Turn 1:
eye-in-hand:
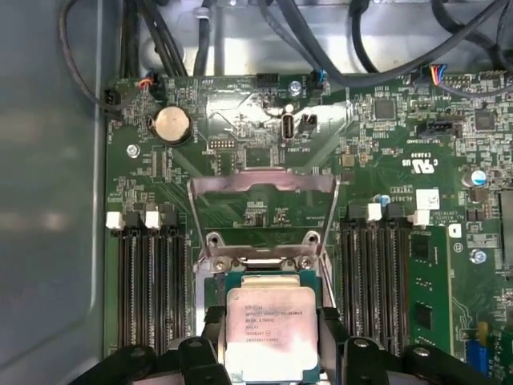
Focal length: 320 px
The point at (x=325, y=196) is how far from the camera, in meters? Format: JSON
{"result_m": 0.181}
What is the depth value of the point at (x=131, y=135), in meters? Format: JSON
{"result_m": 0.185}
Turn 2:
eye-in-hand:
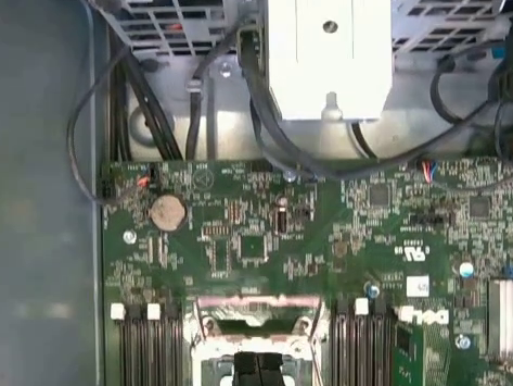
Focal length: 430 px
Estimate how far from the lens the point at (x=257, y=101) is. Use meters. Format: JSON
{"result_m": 0.182}
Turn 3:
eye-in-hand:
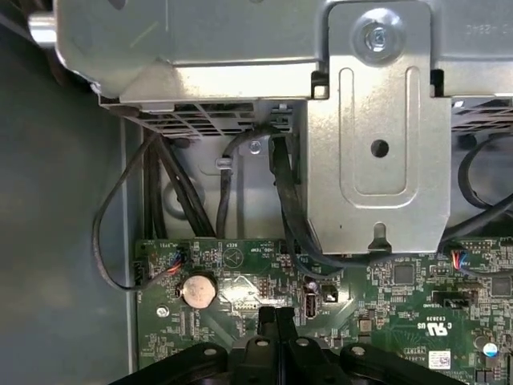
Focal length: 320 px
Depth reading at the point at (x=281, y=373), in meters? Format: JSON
{"result_m": 0.113}
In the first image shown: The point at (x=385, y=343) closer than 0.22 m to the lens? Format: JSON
{"result": true}
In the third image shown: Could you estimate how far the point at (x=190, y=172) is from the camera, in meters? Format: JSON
{"result_m": 0.208}
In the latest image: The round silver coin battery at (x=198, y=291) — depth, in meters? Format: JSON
{"result_m": 0.188}
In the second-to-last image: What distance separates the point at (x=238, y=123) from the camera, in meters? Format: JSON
{"result_m": 0.266}
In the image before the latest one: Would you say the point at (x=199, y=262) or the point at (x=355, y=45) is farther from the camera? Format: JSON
{"result": "point at (x=199, y=262)"}
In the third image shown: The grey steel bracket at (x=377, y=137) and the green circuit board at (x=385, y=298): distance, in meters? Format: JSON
{"result_m": 0.123}
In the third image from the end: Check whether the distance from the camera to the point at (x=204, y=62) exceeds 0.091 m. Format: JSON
{"result": true}
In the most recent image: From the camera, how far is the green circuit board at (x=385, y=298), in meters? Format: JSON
{"result_m": 0.191}
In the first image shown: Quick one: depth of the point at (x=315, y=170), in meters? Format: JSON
{"result_m": 0.182}
